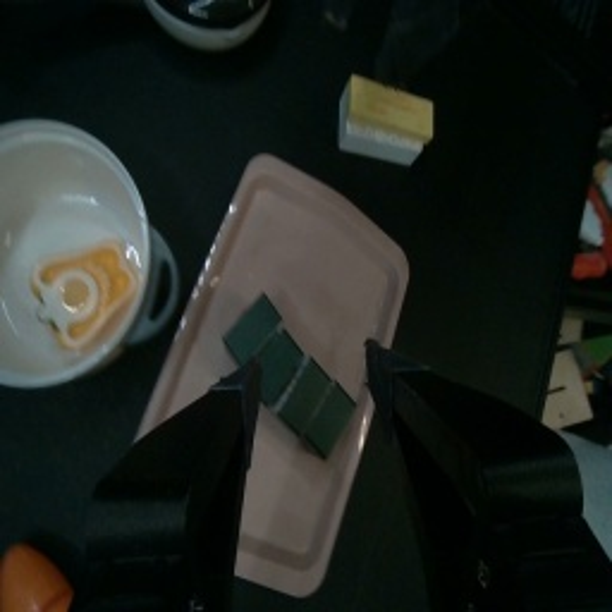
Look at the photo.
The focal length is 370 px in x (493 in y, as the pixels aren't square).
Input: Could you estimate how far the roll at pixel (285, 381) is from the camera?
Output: 253 mm or so.
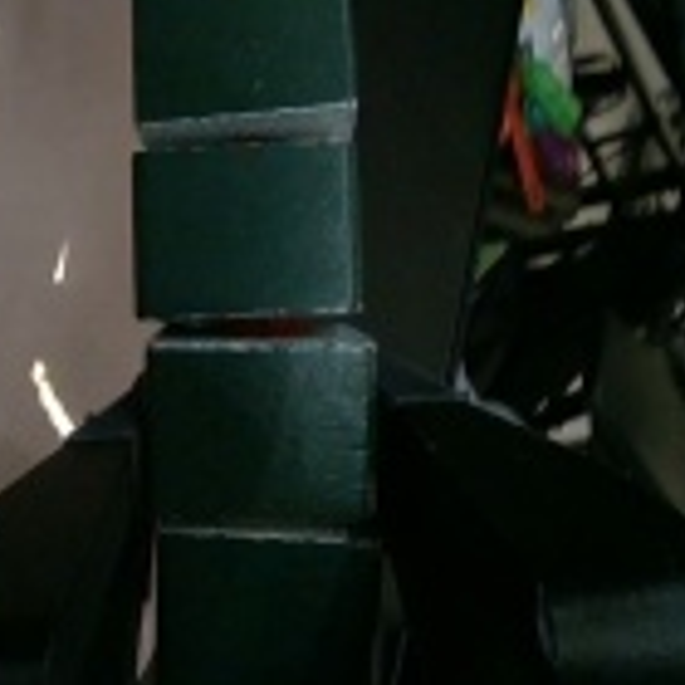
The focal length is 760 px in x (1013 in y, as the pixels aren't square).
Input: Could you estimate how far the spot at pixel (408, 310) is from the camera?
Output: 396 mm or so.
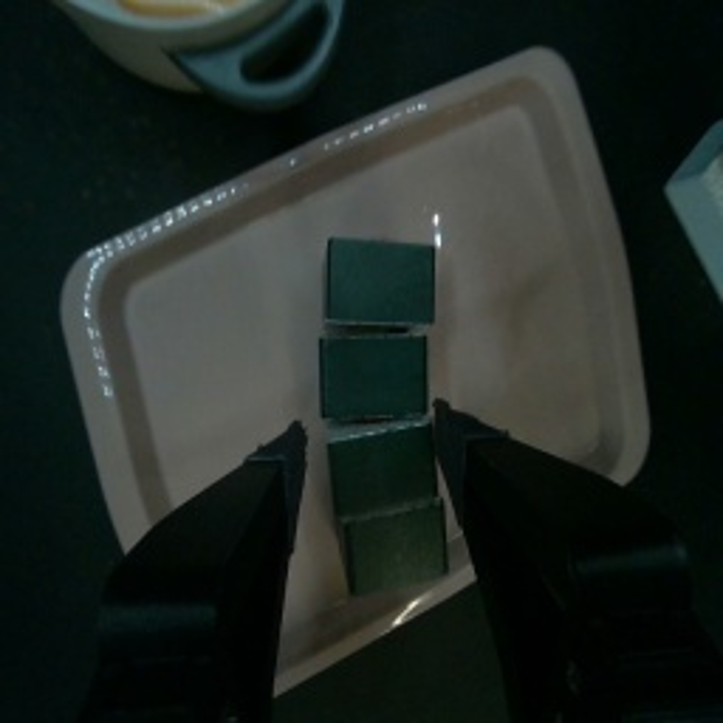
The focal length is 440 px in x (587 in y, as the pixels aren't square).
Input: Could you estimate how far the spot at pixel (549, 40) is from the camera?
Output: 182 mm or so.
